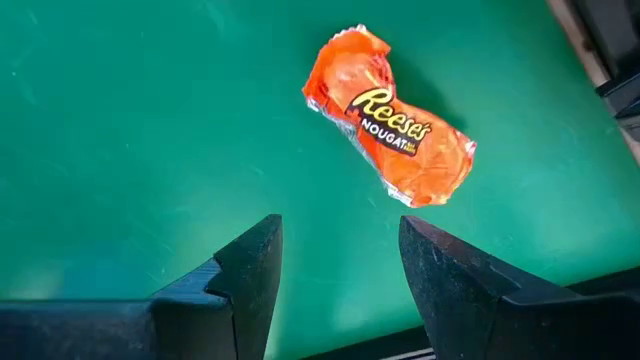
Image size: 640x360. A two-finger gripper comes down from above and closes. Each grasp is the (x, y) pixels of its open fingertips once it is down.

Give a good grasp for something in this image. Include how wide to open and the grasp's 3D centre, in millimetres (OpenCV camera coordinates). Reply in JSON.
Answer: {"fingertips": [[343, 152], [446, 69]], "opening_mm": 53, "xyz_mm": [29, -25, 129]}

